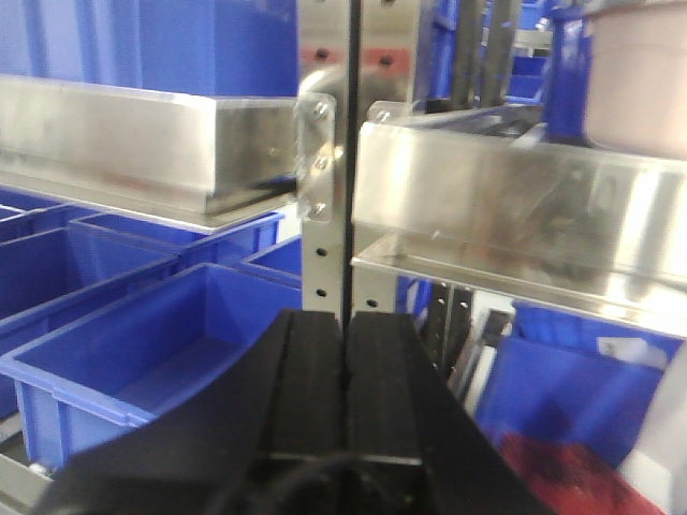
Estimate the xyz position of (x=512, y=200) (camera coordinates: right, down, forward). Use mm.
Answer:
(110, -21, 319)

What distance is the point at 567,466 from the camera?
85.9 cm

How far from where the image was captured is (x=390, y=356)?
0.096 metres

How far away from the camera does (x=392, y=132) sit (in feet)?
1.099

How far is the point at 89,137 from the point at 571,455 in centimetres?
86.7

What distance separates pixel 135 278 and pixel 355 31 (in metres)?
0.723

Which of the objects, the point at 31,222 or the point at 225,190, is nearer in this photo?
the point at 225,190

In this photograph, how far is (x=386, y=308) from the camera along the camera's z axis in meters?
0.529

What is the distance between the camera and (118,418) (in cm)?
63.3

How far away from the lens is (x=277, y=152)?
0.468m

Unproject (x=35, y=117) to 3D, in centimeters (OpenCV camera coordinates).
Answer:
(-24.9, -9.9, 45.3)

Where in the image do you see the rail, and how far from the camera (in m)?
(515, 205), 0.320 m

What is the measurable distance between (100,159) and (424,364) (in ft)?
1.340

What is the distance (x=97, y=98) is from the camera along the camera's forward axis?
0.423m

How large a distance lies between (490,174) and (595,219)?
0.064 meters

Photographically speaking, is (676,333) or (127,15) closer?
(676,333)

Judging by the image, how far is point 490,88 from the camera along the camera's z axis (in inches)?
35.90

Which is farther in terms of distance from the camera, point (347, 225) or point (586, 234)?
point (347, 225)
